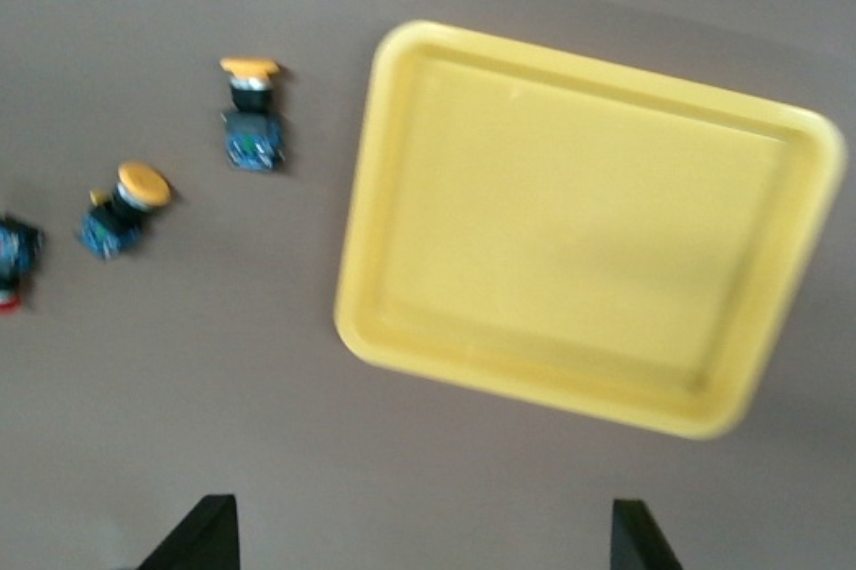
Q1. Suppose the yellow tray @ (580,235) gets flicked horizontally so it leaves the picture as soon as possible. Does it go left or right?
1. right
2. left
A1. 1.

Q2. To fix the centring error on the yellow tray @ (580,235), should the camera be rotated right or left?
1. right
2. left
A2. 1.

